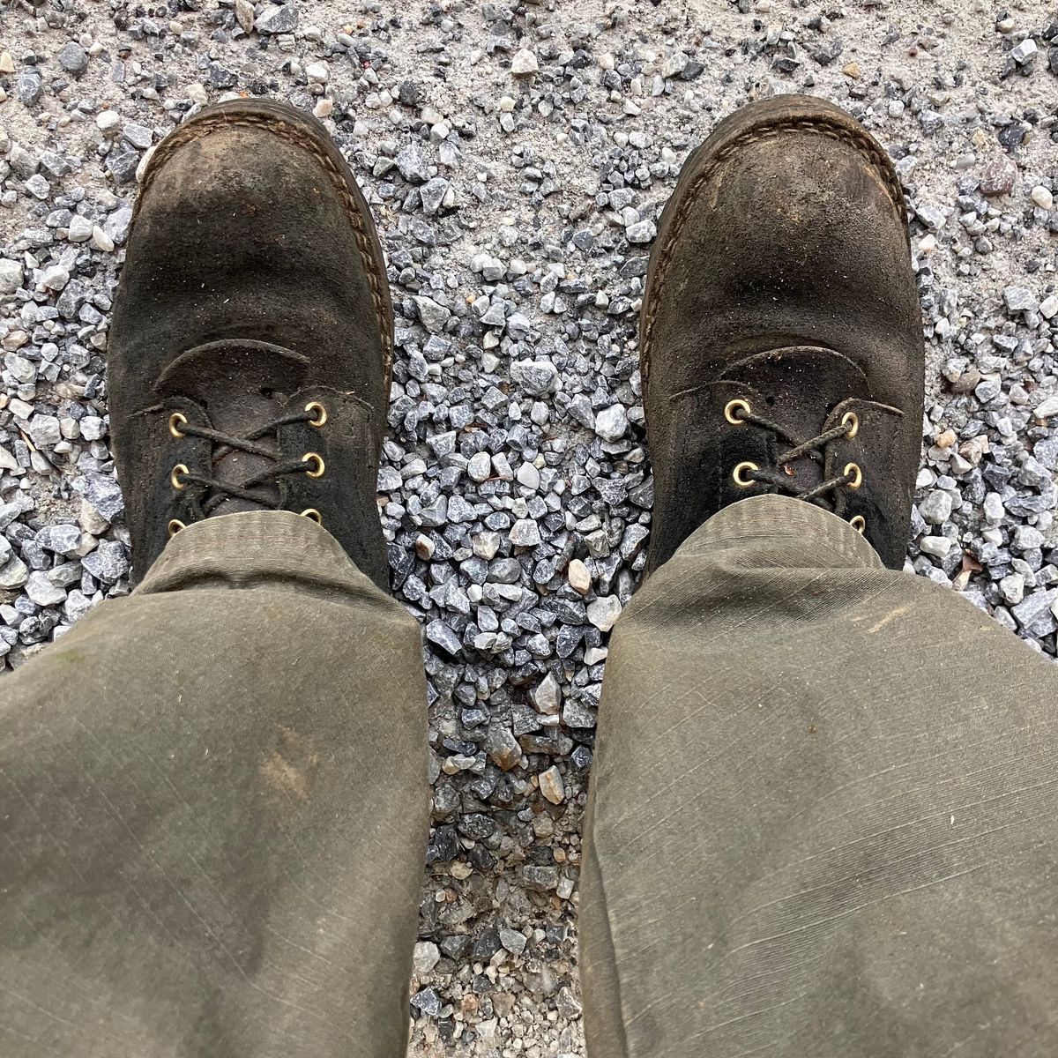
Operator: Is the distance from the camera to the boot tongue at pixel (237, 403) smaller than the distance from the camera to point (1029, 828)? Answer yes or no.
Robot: No
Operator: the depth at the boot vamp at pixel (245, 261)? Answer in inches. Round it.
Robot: Approx. 21in
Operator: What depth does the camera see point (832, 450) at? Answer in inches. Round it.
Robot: Approx. 20in
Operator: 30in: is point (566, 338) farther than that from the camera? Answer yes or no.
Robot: No
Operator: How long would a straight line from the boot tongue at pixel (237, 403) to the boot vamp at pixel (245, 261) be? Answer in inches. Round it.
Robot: Approx. 2in
